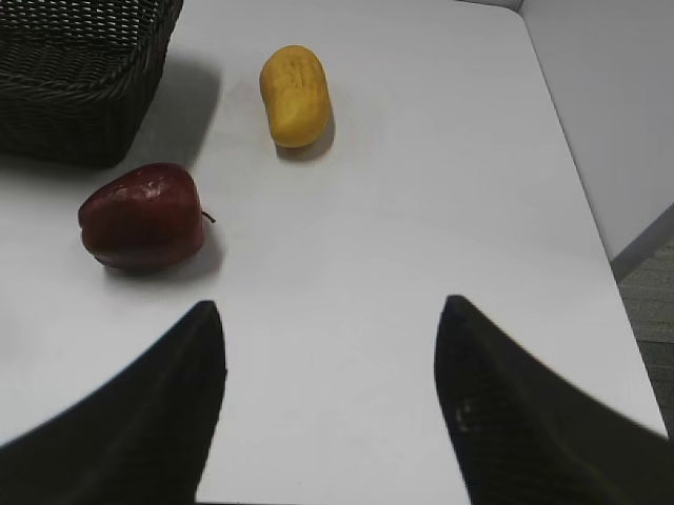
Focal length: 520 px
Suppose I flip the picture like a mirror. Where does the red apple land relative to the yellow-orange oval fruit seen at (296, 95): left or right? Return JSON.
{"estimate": "right"}

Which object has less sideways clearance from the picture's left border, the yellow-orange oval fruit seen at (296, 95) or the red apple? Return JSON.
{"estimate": "the red apple"}

